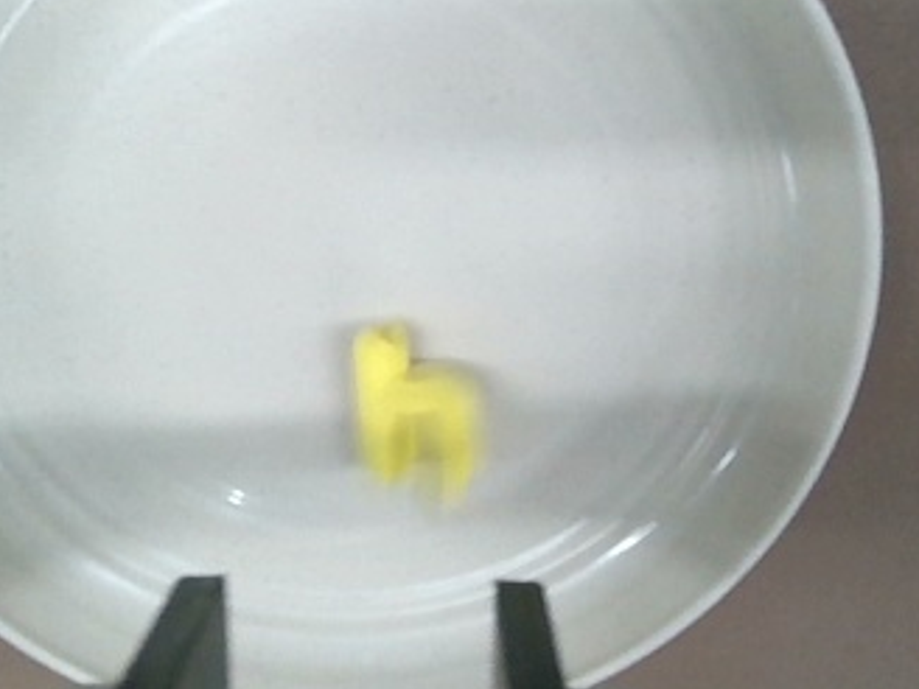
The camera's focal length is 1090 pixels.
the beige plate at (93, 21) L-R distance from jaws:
left by 0.050 m
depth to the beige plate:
0.195 m
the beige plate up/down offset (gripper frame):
up by 0.097 m
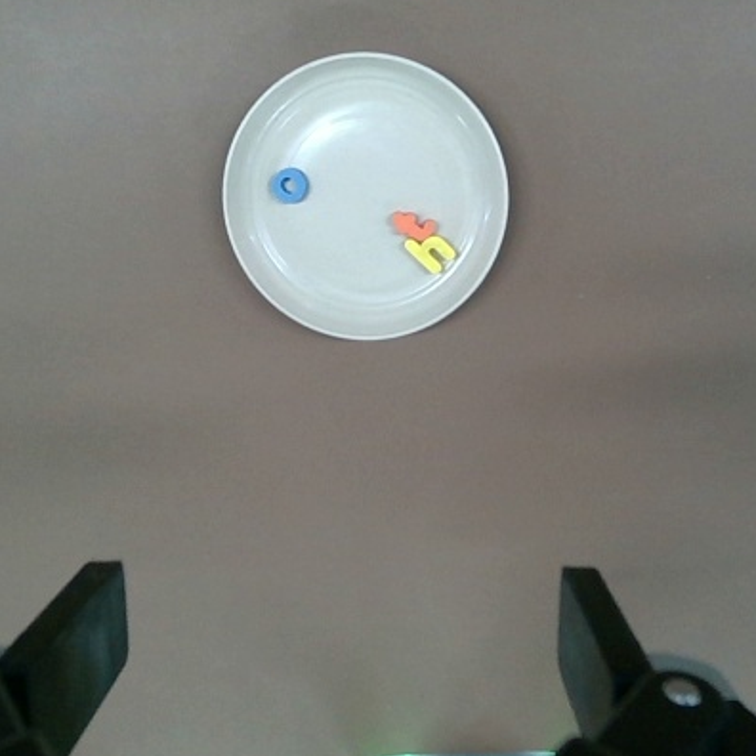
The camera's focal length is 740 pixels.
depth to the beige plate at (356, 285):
0.547 m
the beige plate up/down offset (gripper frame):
up by 0.036 m
